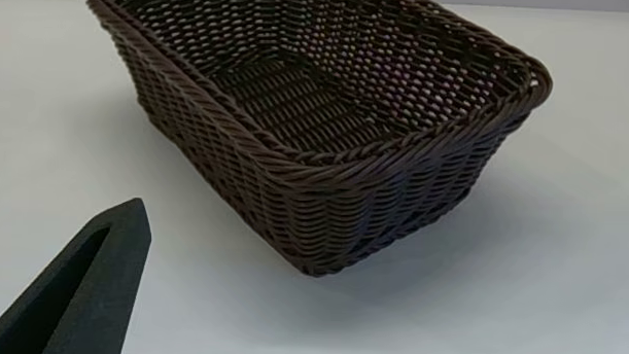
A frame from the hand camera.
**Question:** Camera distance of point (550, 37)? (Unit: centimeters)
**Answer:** 66.6cm or so.

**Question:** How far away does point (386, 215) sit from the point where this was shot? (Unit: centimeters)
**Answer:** About 37.7cm.

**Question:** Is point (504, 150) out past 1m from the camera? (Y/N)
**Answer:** N

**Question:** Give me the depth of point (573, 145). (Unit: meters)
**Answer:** It's about 0.508m away.

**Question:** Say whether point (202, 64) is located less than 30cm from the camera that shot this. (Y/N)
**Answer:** N

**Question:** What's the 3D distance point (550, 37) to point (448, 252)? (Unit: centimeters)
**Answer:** Around 34.9cm, point to point.

